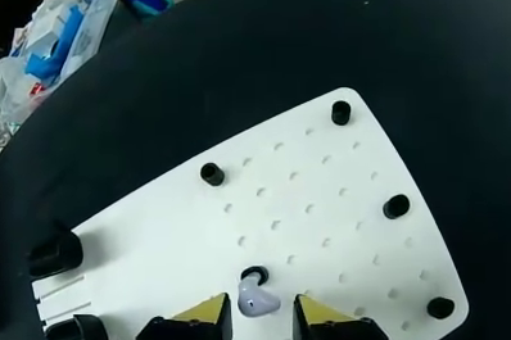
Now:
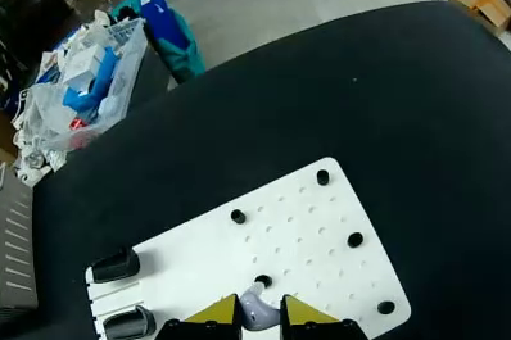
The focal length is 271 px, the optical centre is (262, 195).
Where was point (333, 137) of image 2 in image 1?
[344, 69]
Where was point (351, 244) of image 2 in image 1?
[389, 213]
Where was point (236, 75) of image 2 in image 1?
[214, 1]
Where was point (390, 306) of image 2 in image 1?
[448, 305]
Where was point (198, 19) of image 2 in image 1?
out of view
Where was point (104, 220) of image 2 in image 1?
[48, 193]
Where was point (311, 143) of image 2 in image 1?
[316, 76]
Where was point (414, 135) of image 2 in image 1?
[451, 69]
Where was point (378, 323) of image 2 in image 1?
[428, 332]
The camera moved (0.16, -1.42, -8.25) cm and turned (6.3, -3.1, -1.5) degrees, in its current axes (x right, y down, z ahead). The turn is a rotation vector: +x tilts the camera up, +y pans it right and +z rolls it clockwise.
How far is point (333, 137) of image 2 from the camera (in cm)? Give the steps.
Same point in image 1: (344, 69)
Lens distortion: too large to triangulate
Depth ≈ 25.5 cm
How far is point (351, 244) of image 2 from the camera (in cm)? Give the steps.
Same point in image 1: (389, 213)
Lens distortion: too large to triangulate
Depth ≈ 20.2 cm
